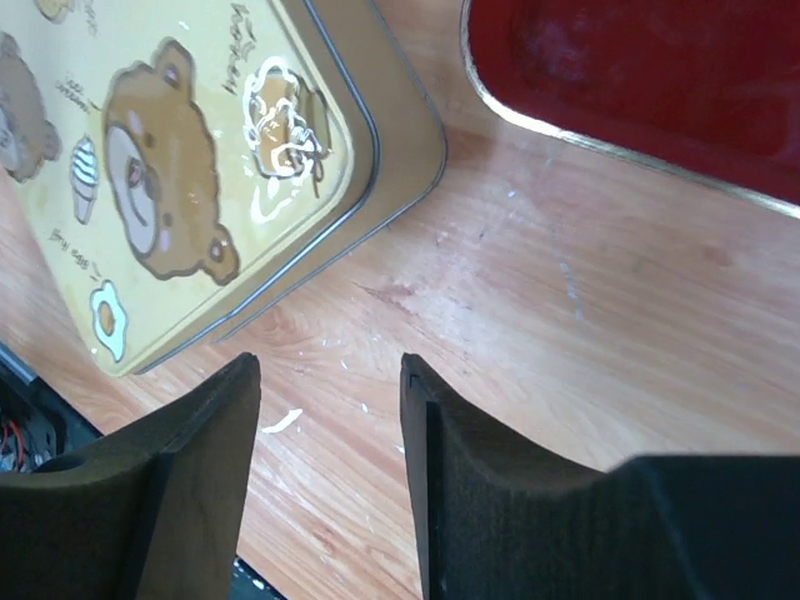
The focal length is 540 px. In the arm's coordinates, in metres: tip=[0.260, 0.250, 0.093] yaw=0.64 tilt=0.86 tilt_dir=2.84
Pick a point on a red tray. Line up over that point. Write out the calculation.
Red tray: pixel (728, 86)
Going straight down, the gripper lands at: (445, 314)
Gap right in the picture ≈ 0.083 m
Gap up in the picture ≈ 0.076 m
Picture right, in the arm's axes = (cos(yaw), sin(yaw)) = (cos(0.64), sin(0.64)) = (0.802, 0.597)
Picture up, in the arm's axes = (-sin(yaw), cos(yaw)) = (-0.597, 0.802)
Move = gap right · picture right + gap up · picture up = 0.083 · (0.802, 0.597) + 0.076 · (-0.597, 0.802) = (0.021, 0.111) m
Goal = tip + move = (0.260, 0.250) + (0.021, 0.111) = (0.281, 0.361) m
Length of the move = √(0.021² + 0.111²) = 0.113 m
Lined up before the move (within 0.02 m)? 0.113 ≥ 0.02, so no
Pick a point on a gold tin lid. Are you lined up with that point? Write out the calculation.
Gold tin lid: pixel (180, 138)
Going straight down, the gripper lands at: (445, 314)
Gap right in the picture ≈ -0.072 m
Gap up in the picture ≈ 0.065 m
Picture right, in the arm's axes = (cos(yaw), sin(yaw)) = (cos(0.64), sin(0.64)) = (0.802, 0.597)
Picture up, in the arm's axes = (-sin(yaw), cos(yaw)) = (-0.597, 0.802)
Move = gap right · picture right + gap up · picture up = -0.072 · (0.802, 0.597) + 0.065 · (-0.597, 0.802) = (-0.097, 0.009) m
Goal = tip + move = (0.260, 0.250) + (-0.097, 0.009) = (0.163, 0.259) m
Length of the move = √((-0.097)² + 0.009²) = 0.097 m
Lined up (within 0.02 m)? 0.097 ≥ 0.02, so no
